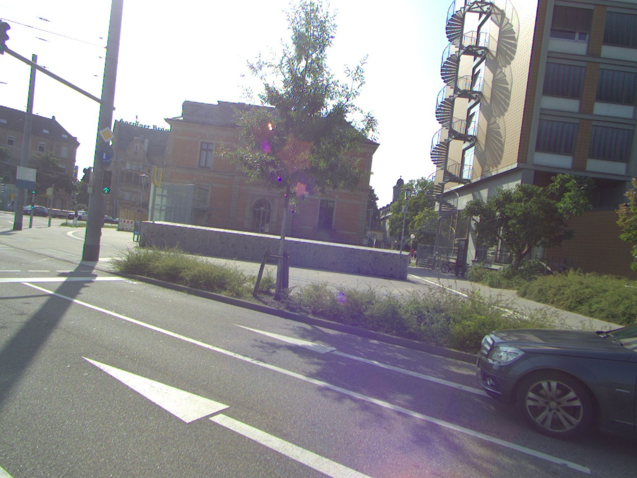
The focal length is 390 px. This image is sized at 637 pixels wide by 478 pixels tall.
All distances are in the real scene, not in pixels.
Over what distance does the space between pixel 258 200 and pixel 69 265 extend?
25.9 metres

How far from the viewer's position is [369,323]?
7.79m

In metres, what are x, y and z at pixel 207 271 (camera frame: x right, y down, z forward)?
(-2.95, 0.82, 10.25)

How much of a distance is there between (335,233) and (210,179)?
1311cm

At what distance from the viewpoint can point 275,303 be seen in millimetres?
9111

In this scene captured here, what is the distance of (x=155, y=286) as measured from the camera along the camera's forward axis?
33.1 ft

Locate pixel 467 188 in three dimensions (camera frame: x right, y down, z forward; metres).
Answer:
(13.15, -4.30, 35.46)

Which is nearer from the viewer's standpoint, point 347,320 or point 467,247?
point 347,320

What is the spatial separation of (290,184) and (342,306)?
9.68 ft

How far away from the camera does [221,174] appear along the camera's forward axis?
125 feet

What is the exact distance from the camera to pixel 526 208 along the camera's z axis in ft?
74.2

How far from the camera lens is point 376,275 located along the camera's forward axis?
770 inches

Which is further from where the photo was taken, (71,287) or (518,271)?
(518,271)

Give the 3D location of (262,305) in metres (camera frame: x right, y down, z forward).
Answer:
(-1.26, 1.44, 8.81)

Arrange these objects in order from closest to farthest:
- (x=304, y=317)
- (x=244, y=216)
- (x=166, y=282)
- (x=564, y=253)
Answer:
(x=304, y=317)
(x=166, y=282)
(x=564, y=253)
(x=244, y=216)

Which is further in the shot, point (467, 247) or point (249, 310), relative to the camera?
point (467, 247)

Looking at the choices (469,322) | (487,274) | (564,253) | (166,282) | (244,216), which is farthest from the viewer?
(244,216)

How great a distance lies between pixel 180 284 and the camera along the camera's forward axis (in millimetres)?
10413

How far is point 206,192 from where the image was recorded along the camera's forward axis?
31.1 meters

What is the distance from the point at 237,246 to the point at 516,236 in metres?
17.3

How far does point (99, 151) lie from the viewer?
44.1 ft

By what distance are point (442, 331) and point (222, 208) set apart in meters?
33.3

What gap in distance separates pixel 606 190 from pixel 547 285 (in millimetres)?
16025
